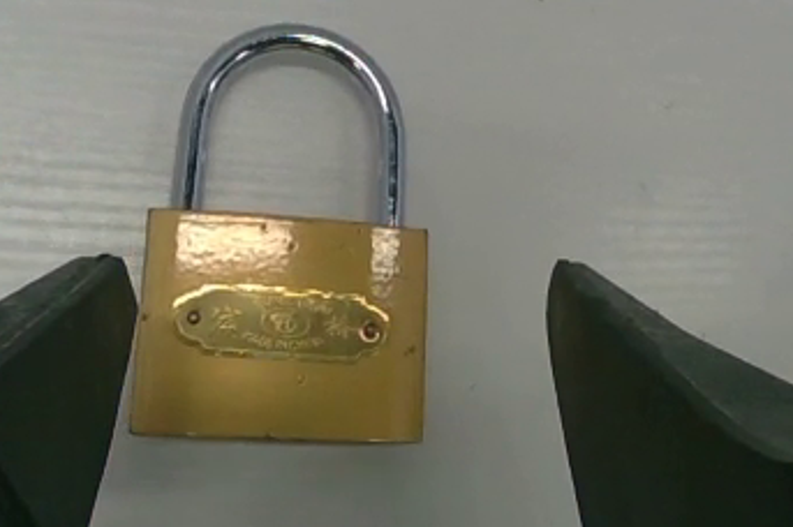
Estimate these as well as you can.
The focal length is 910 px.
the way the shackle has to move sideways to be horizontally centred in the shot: right.
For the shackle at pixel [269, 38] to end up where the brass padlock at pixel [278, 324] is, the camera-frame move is 0.5 centimeters right, 6.9 centimeters down and 2.5 centimeters back.
